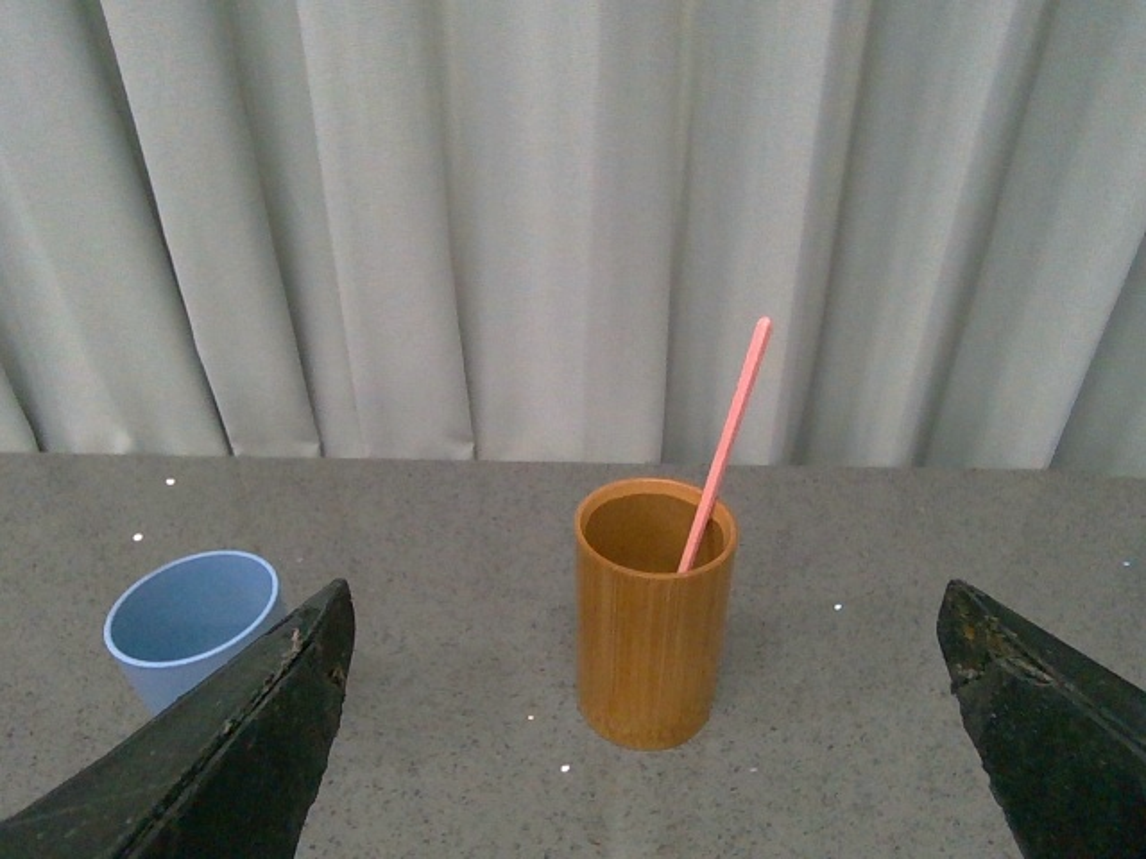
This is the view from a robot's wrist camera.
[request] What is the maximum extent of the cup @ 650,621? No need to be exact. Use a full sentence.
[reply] The estimate for the length of the cup @ 650,621 is 6 inches.
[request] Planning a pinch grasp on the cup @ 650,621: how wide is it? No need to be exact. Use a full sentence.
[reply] The cup @ 650,621 is approximately 3 inches in width.
